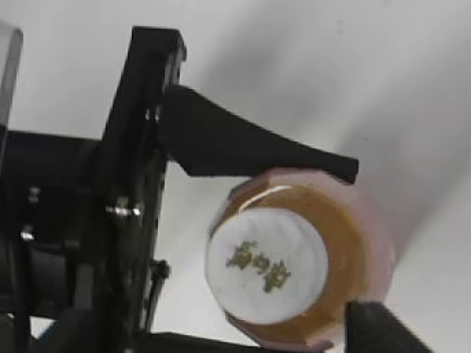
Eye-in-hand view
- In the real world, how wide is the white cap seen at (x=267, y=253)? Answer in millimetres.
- about 31 mm
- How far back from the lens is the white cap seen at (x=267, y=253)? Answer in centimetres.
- about 16.8 cm
